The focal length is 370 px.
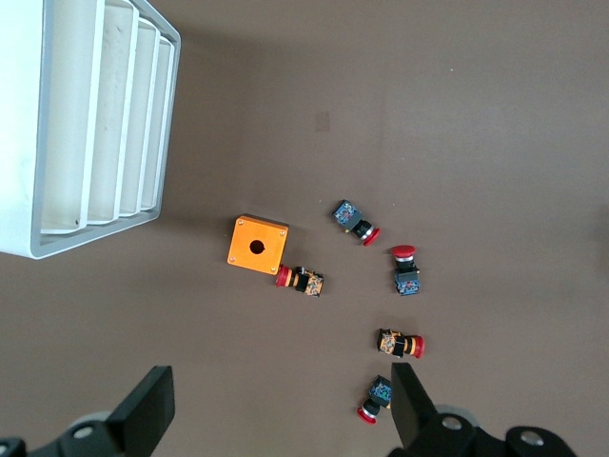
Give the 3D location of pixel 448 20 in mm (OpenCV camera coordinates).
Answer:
(213, -320, 551)

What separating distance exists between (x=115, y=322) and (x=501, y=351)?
685mm

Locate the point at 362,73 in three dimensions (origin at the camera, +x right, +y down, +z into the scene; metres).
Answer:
(0.084, -0.244, 0.565)

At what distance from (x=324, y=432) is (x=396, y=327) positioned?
0.795 ft

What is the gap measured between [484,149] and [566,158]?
0.444 feet

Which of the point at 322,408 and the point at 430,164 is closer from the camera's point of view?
the point at 430,164

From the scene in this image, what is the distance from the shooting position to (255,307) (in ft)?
2.088

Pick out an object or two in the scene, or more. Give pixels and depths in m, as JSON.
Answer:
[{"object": "red push buttons", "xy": [380, 392], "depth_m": 0.638}]

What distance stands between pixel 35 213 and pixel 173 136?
292 millimetres

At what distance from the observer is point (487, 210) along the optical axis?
1.990ft

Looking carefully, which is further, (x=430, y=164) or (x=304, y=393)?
(x=304, y=393)

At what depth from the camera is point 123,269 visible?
0.623 metres

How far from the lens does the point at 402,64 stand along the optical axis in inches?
22.15

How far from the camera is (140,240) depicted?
614 mm

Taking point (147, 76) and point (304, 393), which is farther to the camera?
point (304, 393)

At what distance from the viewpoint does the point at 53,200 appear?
1.221 ft

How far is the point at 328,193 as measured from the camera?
60.0 centimetres

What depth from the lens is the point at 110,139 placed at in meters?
0.427
